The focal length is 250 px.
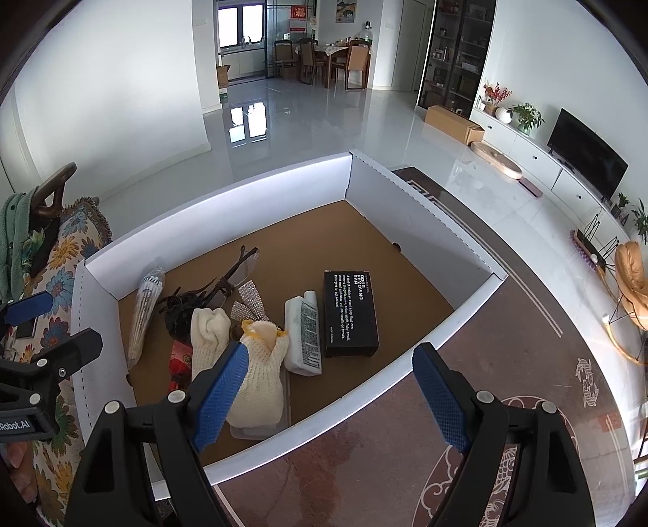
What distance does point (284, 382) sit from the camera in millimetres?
230

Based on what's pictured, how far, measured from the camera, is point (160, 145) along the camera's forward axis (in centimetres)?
138.3

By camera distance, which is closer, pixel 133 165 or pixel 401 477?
pixel 401 477

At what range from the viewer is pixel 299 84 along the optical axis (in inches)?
130.66

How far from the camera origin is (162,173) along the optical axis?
1.522m

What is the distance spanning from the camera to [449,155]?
1.859 m

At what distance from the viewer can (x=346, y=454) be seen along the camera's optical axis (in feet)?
0.689

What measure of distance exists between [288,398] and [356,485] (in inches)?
4.81

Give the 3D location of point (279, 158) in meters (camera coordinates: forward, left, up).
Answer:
(1.618, 0.351, 0.860)

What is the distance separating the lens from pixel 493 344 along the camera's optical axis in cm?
28.7

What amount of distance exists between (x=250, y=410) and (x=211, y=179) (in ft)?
5.378

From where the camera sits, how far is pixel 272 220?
39.1cm

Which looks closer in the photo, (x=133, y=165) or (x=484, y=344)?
(x=484, y=344)

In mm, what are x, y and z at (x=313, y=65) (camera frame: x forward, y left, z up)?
(2997, 241, 3514)

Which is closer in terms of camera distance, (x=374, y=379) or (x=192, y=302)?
(x=374, y=379)

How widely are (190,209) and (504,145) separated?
2.864 meters

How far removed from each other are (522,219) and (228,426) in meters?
2.009
